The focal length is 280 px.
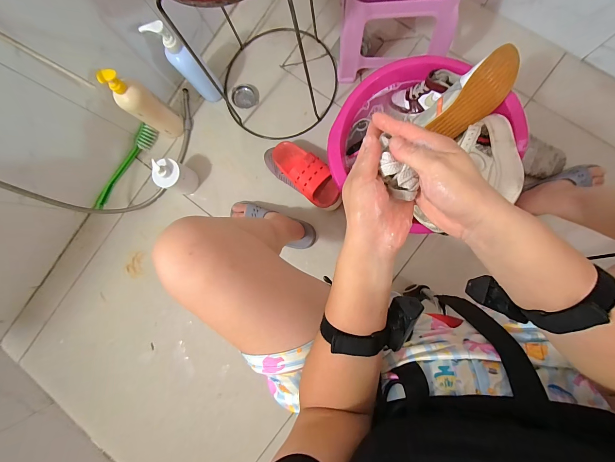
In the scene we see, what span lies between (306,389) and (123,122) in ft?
2.924

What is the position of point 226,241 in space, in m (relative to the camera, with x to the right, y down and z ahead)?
(-0.106, 0.014, 0.362)

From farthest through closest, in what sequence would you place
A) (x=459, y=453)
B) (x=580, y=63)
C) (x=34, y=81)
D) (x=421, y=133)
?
(x=580, y=63) > (x=34, y=81) > (x=421, y=133) > (x=459, y=453)

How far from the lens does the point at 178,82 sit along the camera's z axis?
890 millimetres

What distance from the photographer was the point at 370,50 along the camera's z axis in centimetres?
84.2

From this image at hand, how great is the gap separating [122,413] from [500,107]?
128.9cm

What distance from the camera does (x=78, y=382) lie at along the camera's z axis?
0.889 metres

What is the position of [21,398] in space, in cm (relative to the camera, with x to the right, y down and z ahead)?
(-85.0, 49.7, 81.9)

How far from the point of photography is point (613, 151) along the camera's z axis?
724 mm

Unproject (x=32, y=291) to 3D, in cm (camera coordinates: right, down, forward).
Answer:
(-94.1, 20.5, 94.2)

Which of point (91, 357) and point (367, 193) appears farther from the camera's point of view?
point (91, 357)

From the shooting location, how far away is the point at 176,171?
30.64 inches

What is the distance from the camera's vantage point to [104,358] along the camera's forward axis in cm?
88.4

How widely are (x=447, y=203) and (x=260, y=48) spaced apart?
88.2 cm

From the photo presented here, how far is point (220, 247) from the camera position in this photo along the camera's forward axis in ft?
1.168

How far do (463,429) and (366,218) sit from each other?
0.206 metres

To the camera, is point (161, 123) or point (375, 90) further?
point (161, 123)

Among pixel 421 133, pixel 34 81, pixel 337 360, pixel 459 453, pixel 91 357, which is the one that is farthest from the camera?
pixel 91 357

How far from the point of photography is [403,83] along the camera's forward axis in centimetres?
67.2

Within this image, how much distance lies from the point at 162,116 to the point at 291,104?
1.261 feet

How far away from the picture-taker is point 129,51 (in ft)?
2.373

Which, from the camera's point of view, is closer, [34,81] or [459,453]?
[459,453]

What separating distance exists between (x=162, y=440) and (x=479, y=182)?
3.460 feet
